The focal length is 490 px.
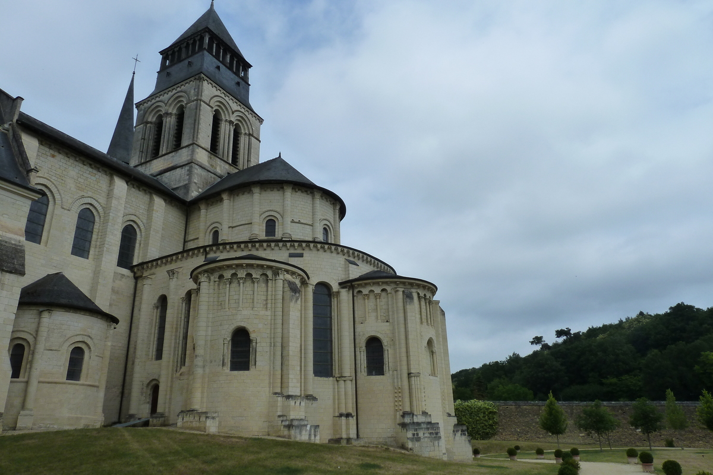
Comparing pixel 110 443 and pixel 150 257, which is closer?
pixel 110 443

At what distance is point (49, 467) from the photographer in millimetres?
11914

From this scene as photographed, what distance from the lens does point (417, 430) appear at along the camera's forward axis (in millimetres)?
19453

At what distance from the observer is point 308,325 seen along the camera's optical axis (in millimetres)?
20938

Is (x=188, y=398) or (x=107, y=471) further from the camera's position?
(x=188, y=398)

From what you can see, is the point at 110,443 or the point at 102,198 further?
the point at 102,198

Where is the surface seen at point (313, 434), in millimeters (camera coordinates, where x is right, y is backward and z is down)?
(-1589, -18094, 7286)

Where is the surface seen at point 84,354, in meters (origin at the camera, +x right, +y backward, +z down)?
(-10.69, -19.30, 4.59)

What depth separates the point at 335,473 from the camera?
1265cm

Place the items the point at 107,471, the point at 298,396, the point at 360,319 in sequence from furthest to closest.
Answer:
the point at 360,319, the point at 298,396, the point at 107,471

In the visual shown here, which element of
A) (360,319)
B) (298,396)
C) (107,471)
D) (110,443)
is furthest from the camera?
(360,319)

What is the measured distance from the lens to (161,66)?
39.5m

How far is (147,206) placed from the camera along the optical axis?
26.5 m

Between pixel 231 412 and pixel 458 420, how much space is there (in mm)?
28762

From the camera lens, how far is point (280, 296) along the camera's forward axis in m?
19.7

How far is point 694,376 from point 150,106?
53658 millimetres

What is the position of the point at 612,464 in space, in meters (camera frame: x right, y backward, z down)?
(11.73, -22.44, 10.37)

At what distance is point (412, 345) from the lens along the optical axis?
2084 cm

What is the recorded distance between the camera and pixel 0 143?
760 inches

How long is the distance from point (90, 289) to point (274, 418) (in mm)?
11023

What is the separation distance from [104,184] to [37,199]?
4.71m

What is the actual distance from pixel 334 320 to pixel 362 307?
4.60 ft

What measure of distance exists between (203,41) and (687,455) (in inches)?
1629
